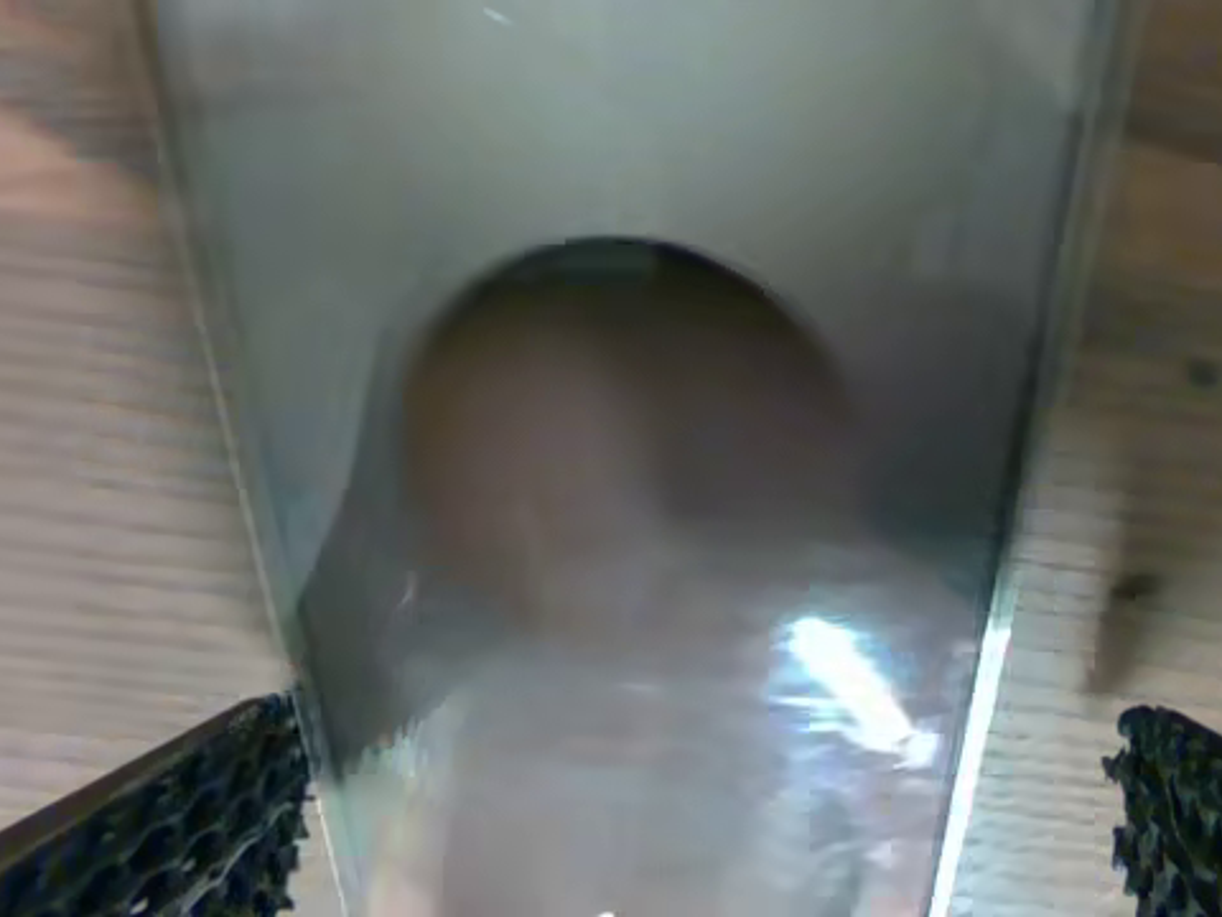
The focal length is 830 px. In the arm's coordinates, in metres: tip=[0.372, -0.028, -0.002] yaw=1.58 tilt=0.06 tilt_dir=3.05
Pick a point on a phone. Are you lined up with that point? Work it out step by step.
Phone: pixel (653, 510)
Spot straight below the gripper: (727, 701)
Gap right in the image: about -0.008 m
Gap up in the image: about 0.027 m
Image right, in the arm's axes = (cos(yaw), sin(yaw)) = (cos(1.58), sin(1.58)) = (-0.009, 1.000)
Image up, in the arm's axes = (-sin(yaw), cos(yaw)) = (-1.000, -0.009)
Move = gap right * image right + gap up * image up = -0.008 * (-0.009, 1.000) + 0.027 * (-1.000, -0.009) = (-0.027, -0.008) m
Goal = tip + move = (0.372, -0.028) + (-0.027, -0.008) = (0.345, -0.036) m
Distance to move = sqrt((-0.027)^2 + (-0.008)^2) = 0.028 m
Lined up (within 0.02 m)? 0.028 >= 0.02, so no
